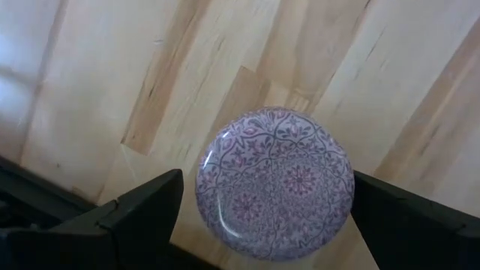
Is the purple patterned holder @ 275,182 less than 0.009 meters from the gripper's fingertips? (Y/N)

N

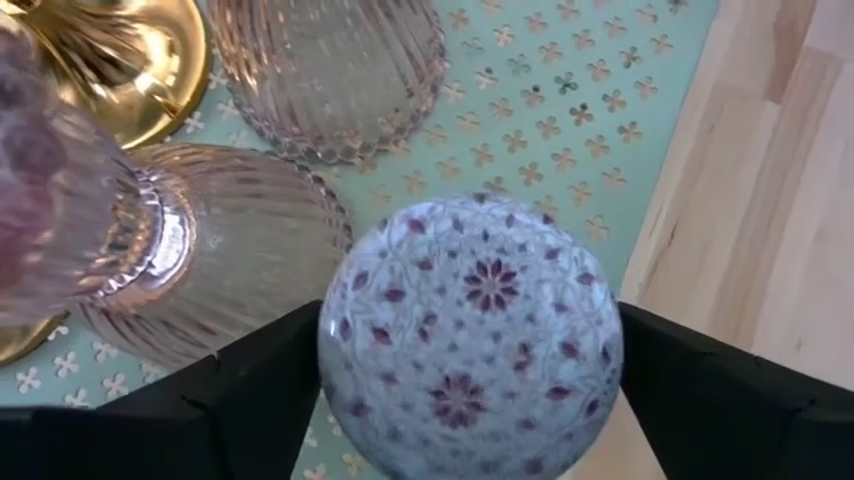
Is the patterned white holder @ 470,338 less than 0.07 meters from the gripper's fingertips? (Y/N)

Y

